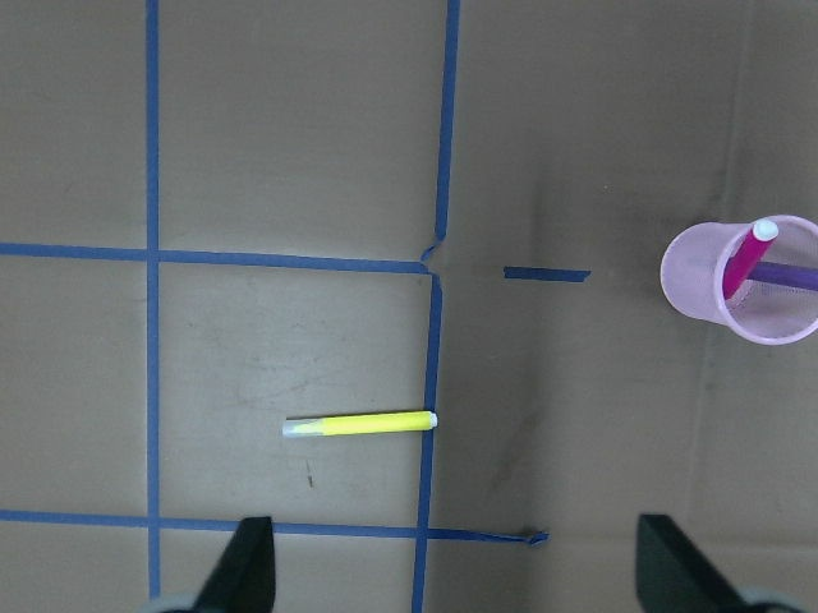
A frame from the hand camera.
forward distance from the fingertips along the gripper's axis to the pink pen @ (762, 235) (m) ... 0.24
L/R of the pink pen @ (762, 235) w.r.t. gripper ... right
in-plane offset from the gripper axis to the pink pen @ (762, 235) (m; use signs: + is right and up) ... [0.22, 0.08]
